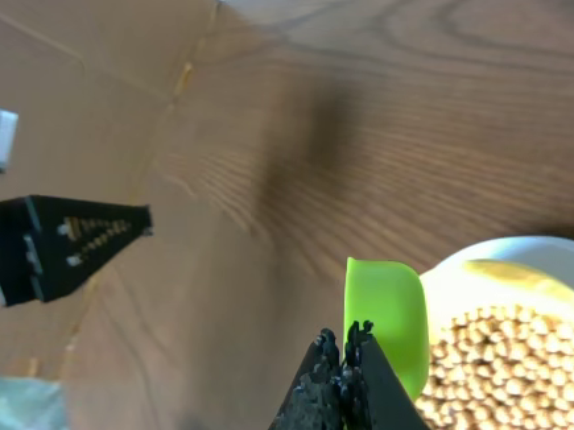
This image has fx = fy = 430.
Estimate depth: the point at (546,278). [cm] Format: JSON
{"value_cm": 15.1}

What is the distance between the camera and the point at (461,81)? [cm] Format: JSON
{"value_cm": 31.7}

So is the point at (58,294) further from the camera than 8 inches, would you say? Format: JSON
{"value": true}

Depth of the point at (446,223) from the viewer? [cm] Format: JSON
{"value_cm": 28.8}

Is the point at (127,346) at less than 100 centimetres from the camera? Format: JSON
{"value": true}

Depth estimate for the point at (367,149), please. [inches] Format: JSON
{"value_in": 14.9}

